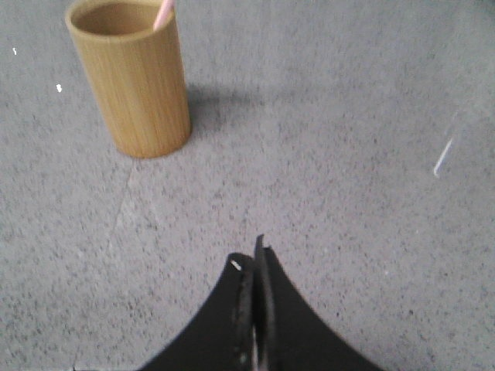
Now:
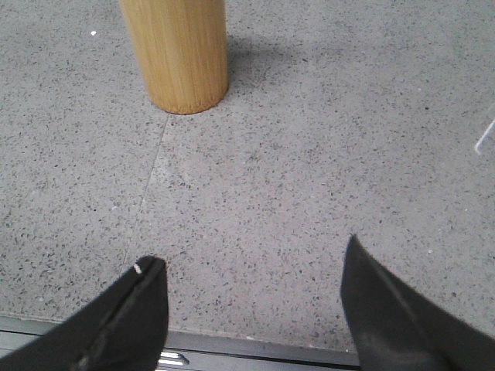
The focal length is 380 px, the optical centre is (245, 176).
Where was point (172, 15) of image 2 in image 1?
[131, 69]
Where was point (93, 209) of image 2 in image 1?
[60, 256]
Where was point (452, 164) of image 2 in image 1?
[401, 190]
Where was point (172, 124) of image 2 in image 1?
[138, 168]
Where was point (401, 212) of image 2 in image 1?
[358, 238]
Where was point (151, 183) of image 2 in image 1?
[117, 227]
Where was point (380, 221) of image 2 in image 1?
[339, 247]
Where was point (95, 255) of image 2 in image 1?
[62, 302]
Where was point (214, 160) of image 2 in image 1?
[180, 200]
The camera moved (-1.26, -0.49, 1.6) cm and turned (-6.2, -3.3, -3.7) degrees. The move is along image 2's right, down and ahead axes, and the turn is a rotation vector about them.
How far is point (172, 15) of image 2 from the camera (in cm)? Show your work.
Match in image 1: (131, 69)
Lens distortion: small
Corrected for the turn = (131, 69) rotated by (6.2, 3.3, 3.7) degrees = (159, 18)
Shift in x = 159 - 172 = -13 px
Pixels from centre = 159 - 245 = -86 px
Depth = (focal length × move right - pixels from centre × move ahead) / shift = (380 × (-1.26) - (-86) × 1.6) / (-13) = (-478.8 - (-137.6)) / (-13) = -341.2 / (-13) = 26.2 cm
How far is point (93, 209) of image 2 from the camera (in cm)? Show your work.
Match in image 1: (60, 256)
Lens distortion: small
Corrected for the turn = (60, 256) rotated by (6.2, 3.3, 3.7) degrees = (86, 202)
Shift in x = 86 - 93 = -7 px, too small to triangulate
Depth ≈ 30.2 cm
